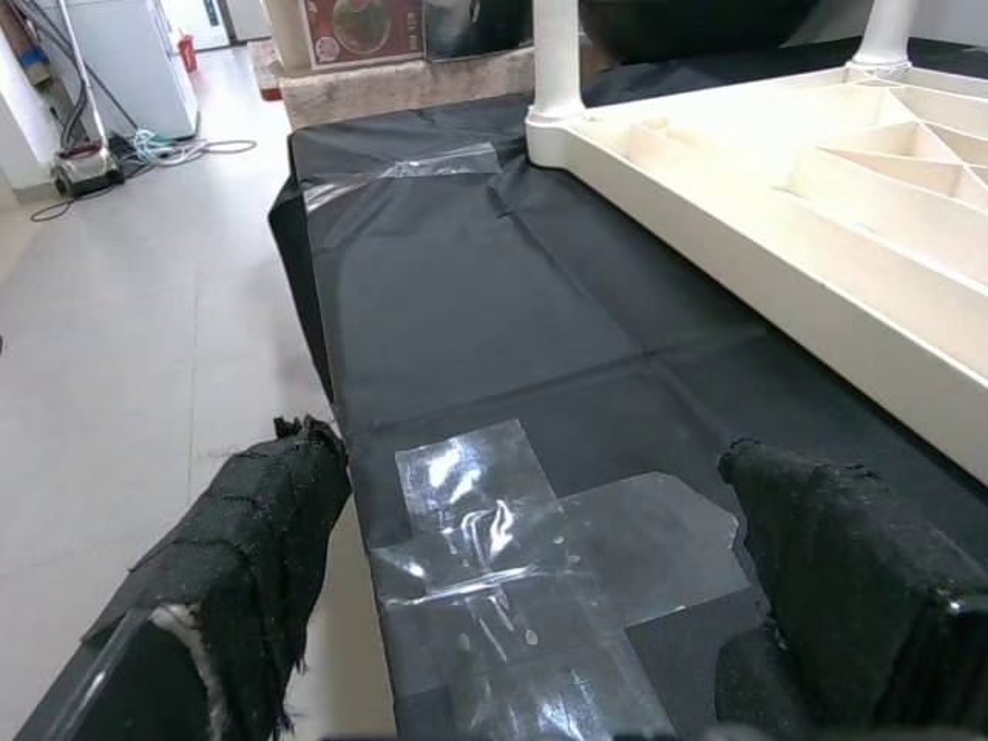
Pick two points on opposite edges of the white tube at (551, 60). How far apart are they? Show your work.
True span ≈ 3.8 cm
Opposite edges: (534, 60), (579, 60)
Apparent span = 579 − 534 = 45 px
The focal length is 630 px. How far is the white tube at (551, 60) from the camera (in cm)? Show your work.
Depth = focal length × true span ÷ apparent span = 630 × 3.8 ÷ 45 = 53.2 cm
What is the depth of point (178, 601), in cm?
6.1
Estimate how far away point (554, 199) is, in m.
0.49
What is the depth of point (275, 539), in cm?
7.6
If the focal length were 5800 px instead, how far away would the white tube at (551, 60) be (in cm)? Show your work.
Depth = focal length × true span ÷ apparent span = 5800 × 3.8 ÷ 45 = 489.8 cm
